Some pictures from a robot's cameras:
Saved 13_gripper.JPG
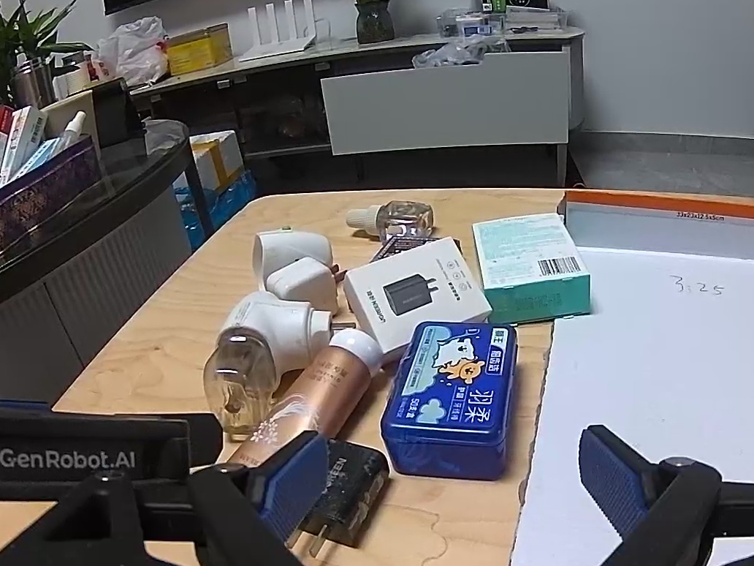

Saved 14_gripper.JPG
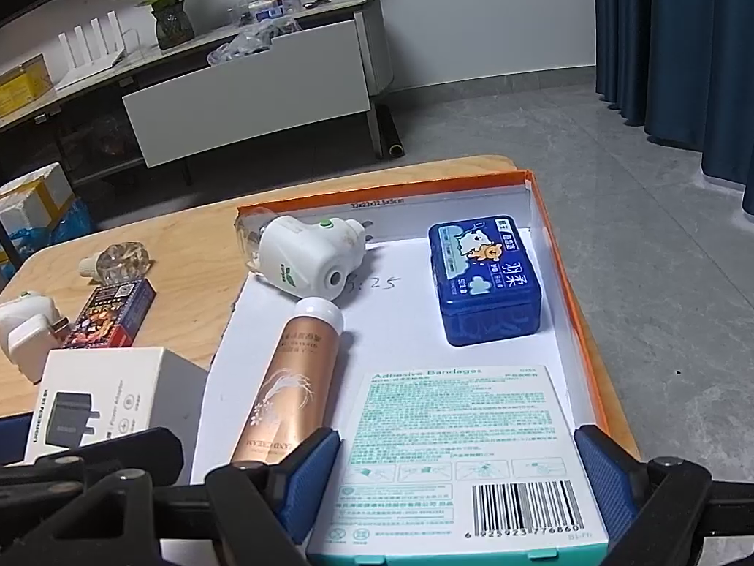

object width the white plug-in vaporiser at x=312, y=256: 1.9 inches
